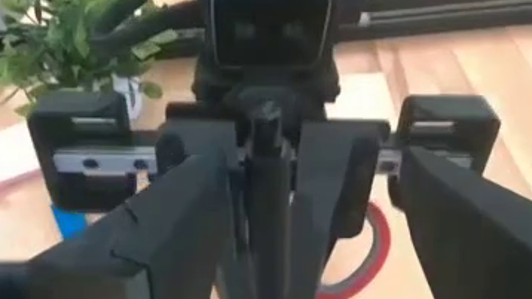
After a 500 mm push forward along its pointing axis, is the end effector still shy of the potted plant at (48, 61)? Format: JSON

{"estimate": false}

Is the gripper more to the left than the potted plant at (48, 61) is? Format: JSON

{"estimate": false}

